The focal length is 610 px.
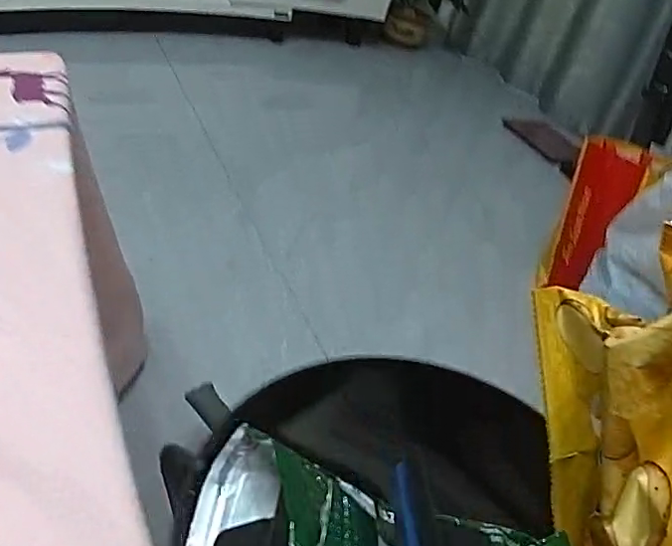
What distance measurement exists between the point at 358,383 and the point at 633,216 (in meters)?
0.751

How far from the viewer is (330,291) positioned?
3.353ft

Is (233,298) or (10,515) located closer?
(10,515)

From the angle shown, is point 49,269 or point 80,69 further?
point 80,69

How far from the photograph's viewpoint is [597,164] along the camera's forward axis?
3.372 feet

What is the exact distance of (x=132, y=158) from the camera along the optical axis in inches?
46.98

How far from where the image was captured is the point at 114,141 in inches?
48.34

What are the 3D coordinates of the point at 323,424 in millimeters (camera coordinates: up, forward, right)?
(-73, 290, -6)

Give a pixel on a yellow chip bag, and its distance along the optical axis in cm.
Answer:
(650, 383), 16.1 cm

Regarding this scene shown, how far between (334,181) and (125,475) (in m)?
1.141

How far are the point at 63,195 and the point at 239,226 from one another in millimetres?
757

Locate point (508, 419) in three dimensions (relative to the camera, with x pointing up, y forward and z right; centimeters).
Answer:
(-7.5, 30.3, 9.0)

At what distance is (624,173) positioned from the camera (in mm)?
993

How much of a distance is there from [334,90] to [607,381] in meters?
1.715

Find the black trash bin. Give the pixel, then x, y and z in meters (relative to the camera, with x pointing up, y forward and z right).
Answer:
(431, 383), at (-0.056, 0.304, 0.049)

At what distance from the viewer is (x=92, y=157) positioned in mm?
1164

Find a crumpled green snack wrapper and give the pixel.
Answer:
(332, 512)

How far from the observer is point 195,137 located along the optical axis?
4.330 ft

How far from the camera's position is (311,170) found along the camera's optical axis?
1.337 metres

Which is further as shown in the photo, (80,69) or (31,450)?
(80,69)
